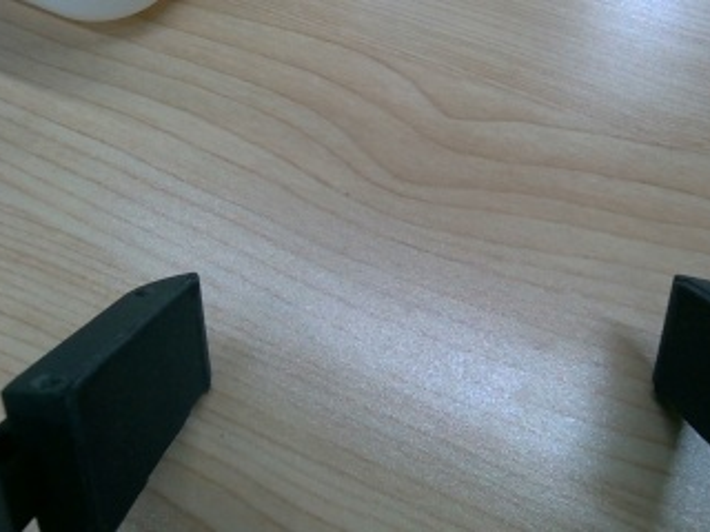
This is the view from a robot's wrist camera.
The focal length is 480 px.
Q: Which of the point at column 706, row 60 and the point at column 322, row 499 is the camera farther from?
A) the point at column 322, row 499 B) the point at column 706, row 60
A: B
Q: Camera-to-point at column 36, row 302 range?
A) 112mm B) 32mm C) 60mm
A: A
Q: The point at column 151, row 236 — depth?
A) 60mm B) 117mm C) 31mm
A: B
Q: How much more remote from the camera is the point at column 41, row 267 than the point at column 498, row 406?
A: 21mm
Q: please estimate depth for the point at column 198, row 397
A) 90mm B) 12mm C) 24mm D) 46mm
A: A
